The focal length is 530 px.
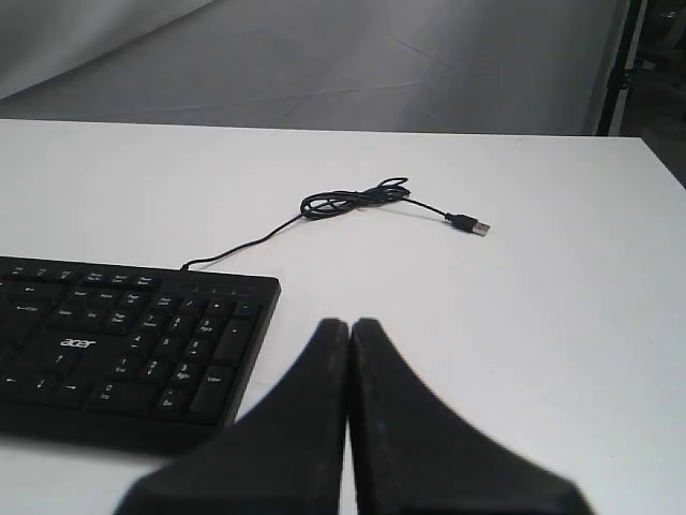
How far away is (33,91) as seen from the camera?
1211mm

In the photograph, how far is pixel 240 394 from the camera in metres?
0.33

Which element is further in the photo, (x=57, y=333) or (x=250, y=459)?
(x=57, y=333)

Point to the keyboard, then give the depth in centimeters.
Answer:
(130, 334), 35.0 centimeters

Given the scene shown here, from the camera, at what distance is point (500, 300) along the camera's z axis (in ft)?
1.35

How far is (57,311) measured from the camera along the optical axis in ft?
1.21

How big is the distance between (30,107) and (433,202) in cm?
109.7

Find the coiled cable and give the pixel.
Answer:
(354, 197)

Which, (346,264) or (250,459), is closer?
(250,459)

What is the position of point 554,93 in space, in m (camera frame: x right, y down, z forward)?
(0.450, -0.301, 1.126)

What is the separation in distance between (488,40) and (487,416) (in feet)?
3.08

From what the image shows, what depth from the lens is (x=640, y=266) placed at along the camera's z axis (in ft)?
1.47

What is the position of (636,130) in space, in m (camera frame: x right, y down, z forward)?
(1.570, -0.566, 2.849)

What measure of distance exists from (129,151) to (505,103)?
806mm

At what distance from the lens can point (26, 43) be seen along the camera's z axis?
115.0 cm

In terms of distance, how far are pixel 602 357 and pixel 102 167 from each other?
1.777ft

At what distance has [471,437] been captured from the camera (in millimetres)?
70

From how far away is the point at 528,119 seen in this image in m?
1.16

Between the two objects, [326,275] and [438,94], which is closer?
[326,275]
